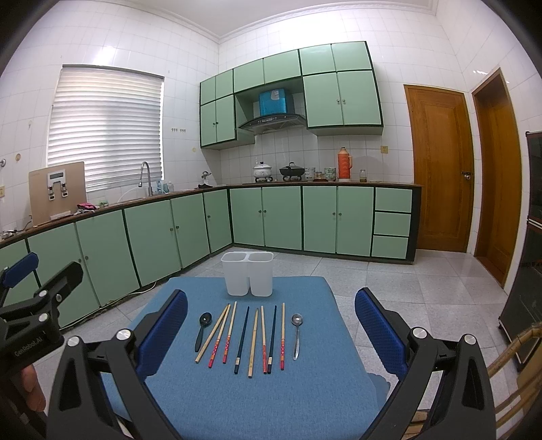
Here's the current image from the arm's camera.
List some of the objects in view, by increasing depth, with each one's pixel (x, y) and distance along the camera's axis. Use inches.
1. metal spoon: [297, 319]; 19.1 in
2. black spoon: [205, 319]; 19.2 in
3. orange thermos: [345, 162]; 74.0 in
4. black cooking pot: [291, 170]; 89.5 in
5. white cooking pot: [261, 170]; 96.7 in

